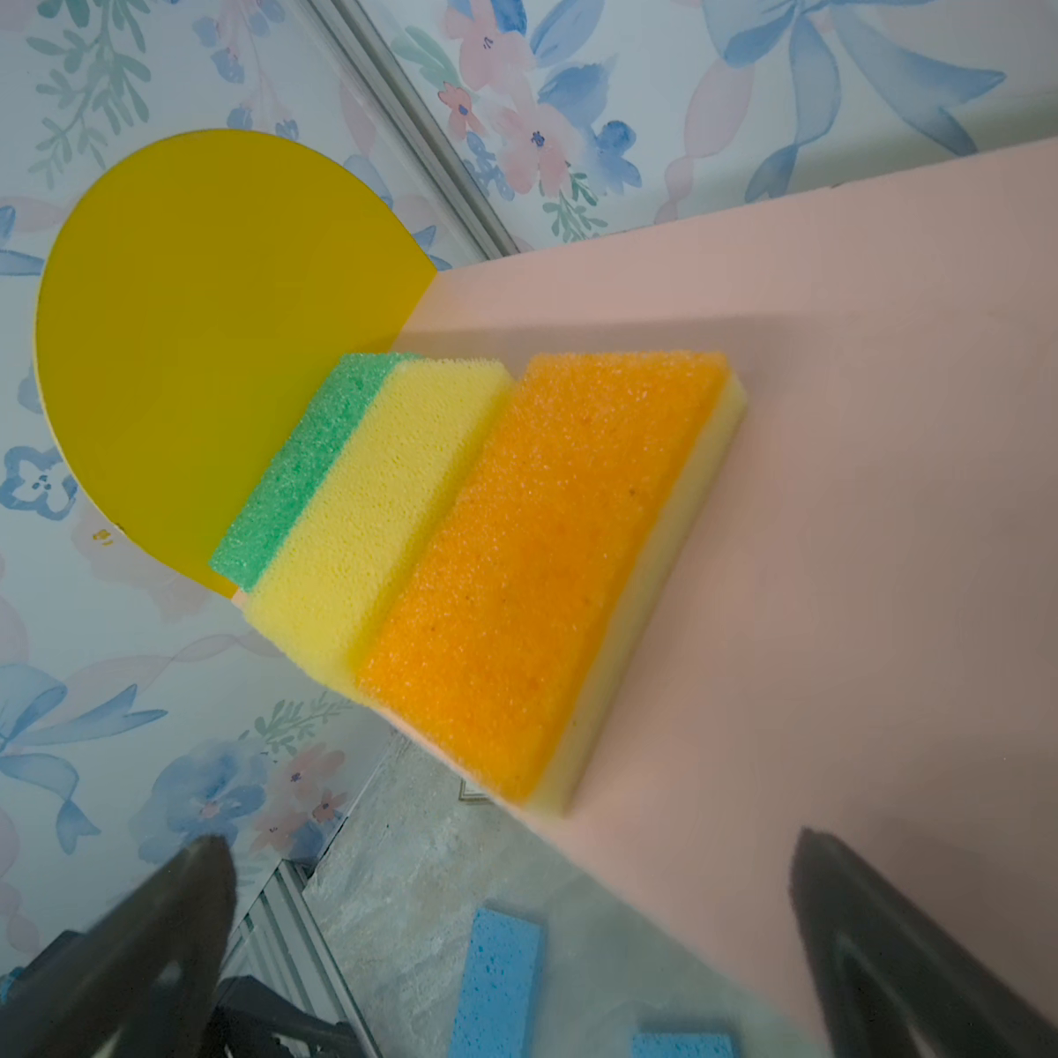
The orange sponge at [495, 659] is at a depth of 15 centimeters.
End to end, the orange sponge at [495, 659] spans about 11 centimeters.
The range from the camera to the light blue foam sponge at [501, 967] is 52 centimeters.
